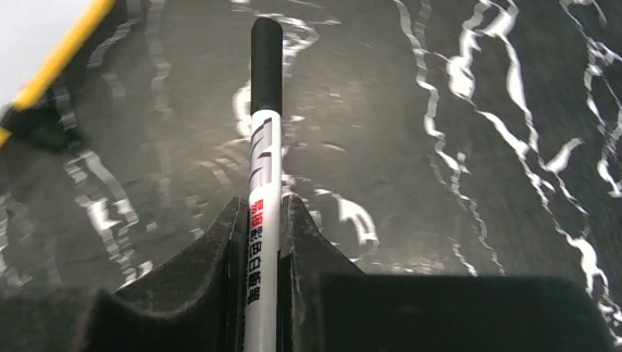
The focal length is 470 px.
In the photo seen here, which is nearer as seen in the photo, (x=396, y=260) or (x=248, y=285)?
(x=248, y=285)

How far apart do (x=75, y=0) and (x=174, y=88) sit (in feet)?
0.197

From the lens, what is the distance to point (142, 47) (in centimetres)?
23.2

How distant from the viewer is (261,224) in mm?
132

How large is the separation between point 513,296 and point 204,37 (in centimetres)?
22.4

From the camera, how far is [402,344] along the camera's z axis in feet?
0.108

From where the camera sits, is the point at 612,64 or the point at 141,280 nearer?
the point at 141,280

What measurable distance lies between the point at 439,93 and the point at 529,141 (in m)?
0.050

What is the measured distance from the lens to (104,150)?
0.230 metres

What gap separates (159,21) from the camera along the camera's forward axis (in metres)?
0.232

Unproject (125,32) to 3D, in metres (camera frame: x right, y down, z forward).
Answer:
(-0.094, -0.073, 0.231)

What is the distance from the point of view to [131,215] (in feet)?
0.753

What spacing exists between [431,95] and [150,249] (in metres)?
0.158

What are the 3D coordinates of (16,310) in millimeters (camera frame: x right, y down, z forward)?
(-21, 10, 34)

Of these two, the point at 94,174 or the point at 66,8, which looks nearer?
the point at 66,8

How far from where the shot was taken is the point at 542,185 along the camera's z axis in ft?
0.783

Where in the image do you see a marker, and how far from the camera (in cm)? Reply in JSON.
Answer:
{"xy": [265, 105], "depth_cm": 15.6}

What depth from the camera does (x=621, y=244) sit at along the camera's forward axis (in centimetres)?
24.0
